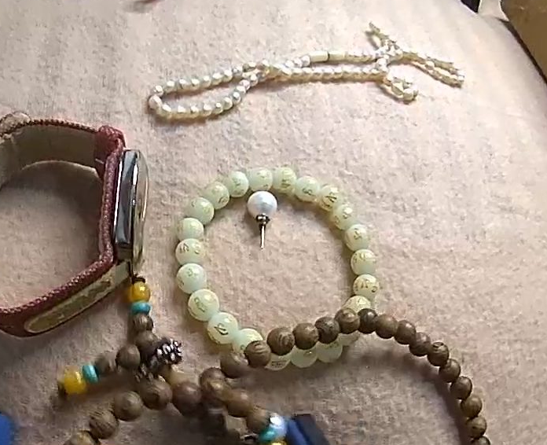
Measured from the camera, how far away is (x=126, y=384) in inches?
4.23

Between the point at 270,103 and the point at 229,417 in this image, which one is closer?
the point at 229,417

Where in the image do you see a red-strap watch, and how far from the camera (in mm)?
(38, 239), 120 mm

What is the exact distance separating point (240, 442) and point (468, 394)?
6.9 centimetres

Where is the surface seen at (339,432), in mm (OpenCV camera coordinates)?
(19, 52, 116)

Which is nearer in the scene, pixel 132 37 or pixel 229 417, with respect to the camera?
pixel 229 417

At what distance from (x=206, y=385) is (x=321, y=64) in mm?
132

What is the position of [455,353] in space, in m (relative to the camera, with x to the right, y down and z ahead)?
(0.057, 0.037, 0.137)

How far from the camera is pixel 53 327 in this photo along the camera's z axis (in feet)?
0.34

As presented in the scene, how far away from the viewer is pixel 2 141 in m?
0.12

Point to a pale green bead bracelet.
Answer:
(361,264)

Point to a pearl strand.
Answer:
(297,75)

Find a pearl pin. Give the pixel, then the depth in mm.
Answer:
(261, 209), 140 mm

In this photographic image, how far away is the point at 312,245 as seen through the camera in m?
0.14

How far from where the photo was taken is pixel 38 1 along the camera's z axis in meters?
0.17

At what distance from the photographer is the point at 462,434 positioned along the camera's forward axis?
0.12 meters

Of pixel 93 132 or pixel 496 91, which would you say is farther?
pixel 496 91

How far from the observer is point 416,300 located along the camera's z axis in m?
0.14

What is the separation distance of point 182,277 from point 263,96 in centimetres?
7.7

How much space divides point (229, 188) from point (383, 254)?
5.1 centimetres

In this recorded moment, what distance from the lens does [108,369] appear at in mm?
106
